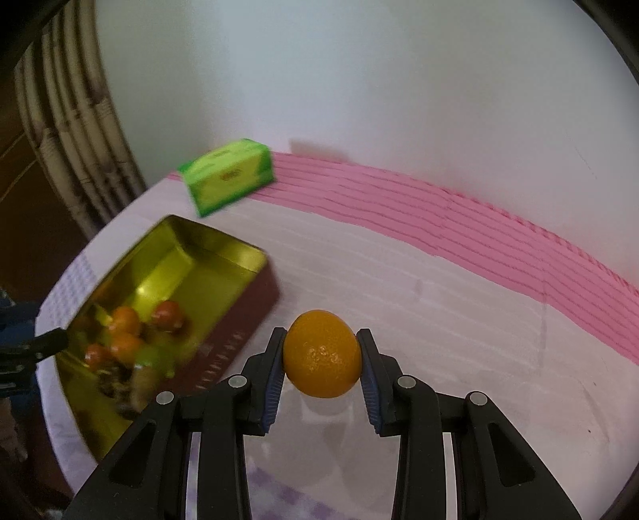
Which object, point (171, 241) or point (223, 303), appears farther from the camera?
point (171, 241)

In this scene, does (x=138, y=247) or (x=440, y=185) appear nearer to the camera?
(x=138, y=247)

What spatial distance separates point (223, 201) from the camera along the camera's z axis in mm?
328

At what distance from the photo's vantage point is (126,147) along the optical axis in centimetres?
75.5

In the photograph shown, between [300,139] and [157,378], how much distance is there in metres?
0.417

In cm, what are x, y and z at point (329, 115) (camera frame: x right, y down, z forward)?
(1.2, -25.0, 33.8)

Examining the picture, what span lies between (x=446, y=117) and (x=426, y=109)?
2.9 centimetres

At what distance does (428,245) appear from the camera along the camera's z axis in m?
0.251

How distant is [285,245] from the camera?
0.268m

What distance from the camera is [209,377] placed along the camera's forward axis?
0.158 meters

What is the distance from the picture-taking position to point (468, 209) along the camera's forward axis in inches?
11.22

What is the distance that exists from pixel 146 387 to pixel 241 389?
119mm

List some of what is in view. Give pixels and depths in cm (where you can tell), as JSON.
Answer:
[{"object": "tray", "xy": [191, 272], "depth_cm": 25.0}, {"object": "pink striped band", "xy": [439, 223]}]

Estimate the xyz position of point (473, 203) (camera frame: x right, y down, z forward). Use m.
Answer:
(0.216, -0.096, 0.292)

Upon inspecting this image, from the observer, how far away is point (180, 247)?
279 mm

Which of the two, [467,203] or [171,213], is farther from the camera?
[171,213]

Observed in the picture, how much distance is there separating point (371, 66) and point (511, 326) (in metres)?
0.358

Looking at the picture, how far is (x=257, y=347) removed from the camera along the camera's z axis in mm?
192
